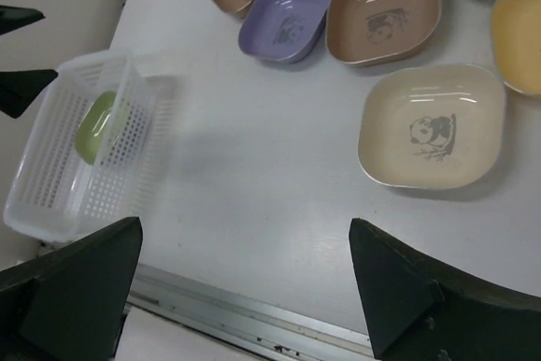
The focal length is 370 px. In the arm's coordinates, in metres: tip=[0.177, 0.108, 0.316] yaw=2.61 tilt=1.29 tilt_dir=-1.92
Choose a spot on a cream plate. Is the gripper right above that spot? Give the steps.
Cream plate: pixel (431, 136)
Spot straight below the gripper: (408, 286)
Offset right in the image ≈ 0.048 m
Offset up in the image ≈ 0.164 m
Image right, in the arm's axes = (cos(yaw), sin(yaw)) = (cos(2.61), sin(2.61)) = (-0.862, 0.507)
Image up, in the arm's axes = (-sin(yaw), cos(yaw)) = (-0.507, -0.862)
Move = offset right × image right + offset up × image up = 0.048 × (-0.862, 0.507) + 0.164 × (-0.507, -0.862) = (-0.125, -0.117) m
Target = tip + move = (0.177, 0.108) + (-0.125, -0.117) = (0.052, -0.009) m
Length of the move = √((-0.125)² + (-0.117)²) = 0.171 m
Lined up (within 0.02 m)? 0.171 ≥ 0.02, so no
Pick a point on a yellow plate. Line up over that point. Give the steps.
Yellow plate: pixel (520, 12)
Spot straight below the gripper: (408, 286)
Offset right in the image ≈ 0.159 m
Offset up in the image ≈ 0.277 m
Image right, in the arm's axes = (cos(yaw), sin(yaw)) = (cos(2.61), sin(2.61)) = (-0.862, 0.507)
Image up, in the arm's axes = (-sin(yaw), cos(yaw)) = (-0.507, -0.862)
Move = offset right × image right + offset up × image up = 0.159 × (-0.862, 0.507) + 0.277 × (-0.507, -0.862) = (-0.277, -0.158) m
Target = tip + move = (0.177, 0.108) + (-0.277, -0.158) = (-0.100, -0.050) m
Length of the move = √((-0.277)² + (-0.158)²) = 0.319 m
Lined up before moving (within 0.02 m)? 0.319 ≥ 0.02, so no
